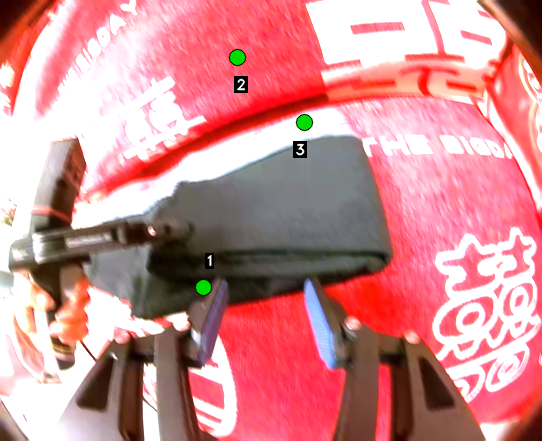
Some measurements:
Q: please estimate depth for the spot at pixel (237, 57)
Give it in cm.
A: 19.8
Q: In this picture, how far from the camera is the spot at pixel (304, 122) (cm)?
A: 19.1
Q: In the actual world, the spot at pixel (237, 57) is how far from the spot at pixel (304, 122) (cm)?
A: 13.5
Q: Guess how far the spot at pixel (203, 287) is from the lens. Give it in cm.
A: 19.8
